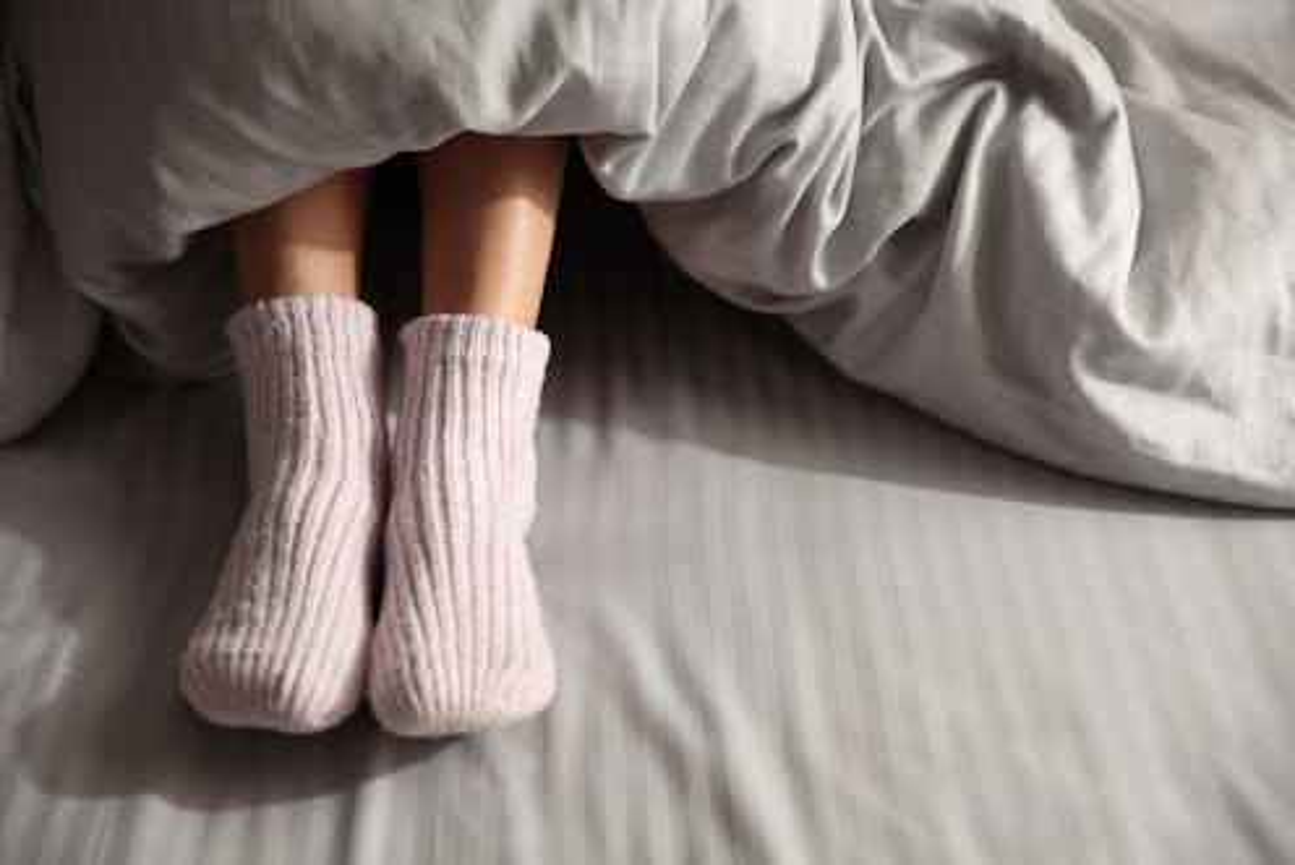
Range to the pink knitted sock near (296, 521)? ~1.11 m
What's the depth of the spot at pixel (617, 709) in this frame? ~1.12 m
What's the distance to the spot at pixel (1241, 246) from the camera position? ~1.21 m
